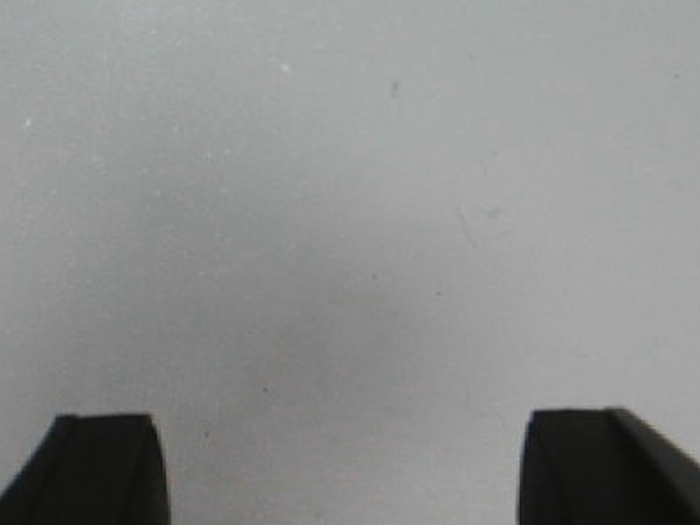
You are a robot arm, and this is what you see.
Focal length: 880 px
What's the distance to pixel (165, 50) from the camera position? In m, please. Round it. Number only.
0.35
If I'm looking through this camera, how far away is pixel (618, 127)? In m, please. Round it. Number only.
0.34
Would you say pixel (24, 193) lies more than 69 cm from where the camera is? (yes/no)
No.
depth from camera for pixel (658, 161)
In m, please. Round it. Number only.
0.34
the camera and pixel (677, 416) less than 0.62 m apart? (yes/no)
Yes.
